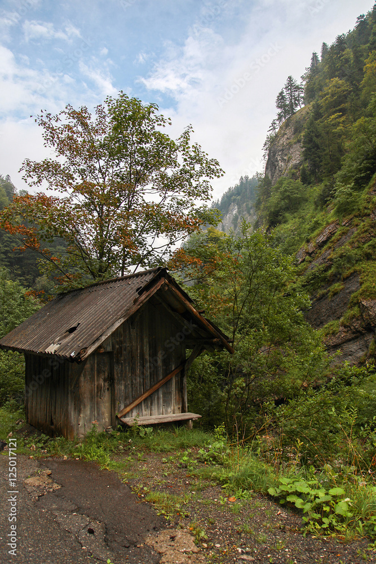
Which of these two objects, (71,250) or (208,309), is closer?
(208,309)

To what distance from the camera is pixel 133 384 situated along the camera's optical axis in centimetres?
732

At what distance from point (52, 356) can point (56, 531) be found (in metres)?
3.48

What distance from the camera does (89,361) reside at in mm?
6781

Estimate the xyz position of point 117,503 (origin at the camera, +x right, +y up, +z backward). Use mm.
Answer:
(-893, -2805, -4062)

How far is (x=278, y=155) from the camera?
54.8 metres

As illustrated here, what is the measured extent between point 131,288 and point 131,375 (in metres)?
1.98

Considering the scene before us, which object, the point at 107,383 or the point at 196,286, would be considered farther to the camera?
the point at 196,286

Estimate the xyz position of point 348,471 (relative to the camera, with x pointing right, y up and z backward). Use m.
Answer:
(2.09, -2.47, -4.19)

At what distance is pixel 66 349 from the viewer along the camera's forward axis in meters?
6.15

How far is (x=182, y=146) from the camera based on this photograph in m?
13.6

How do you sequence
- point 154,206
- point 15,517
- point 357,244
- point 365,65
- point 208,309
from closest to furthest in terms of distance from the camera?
1. point 15,517
2. point 208,309
3. point 154,206
4. point 357,244
5. point 365,65

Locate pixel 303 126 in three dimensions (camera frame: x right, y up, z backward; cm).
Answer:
(1825, 2452, -5059)

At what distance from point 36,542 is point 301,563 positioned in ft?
8.38

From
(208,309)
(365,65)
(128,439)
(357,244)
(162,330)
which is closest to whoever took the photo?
(128,439)

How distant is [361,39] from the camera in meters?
53.8

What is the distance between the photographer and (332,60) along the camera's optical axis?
49.3 meters

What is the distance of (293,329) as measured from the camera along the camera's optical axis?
29.0 ft

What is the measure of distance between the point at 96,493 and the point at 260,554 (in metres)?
2.37

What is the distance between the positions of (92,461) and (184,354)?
337cm

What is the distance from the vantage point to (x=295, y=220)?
31.5 m

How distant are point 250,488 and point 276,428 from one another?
3.64 m

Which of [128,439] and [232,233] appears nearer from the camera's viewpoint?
[128,439]
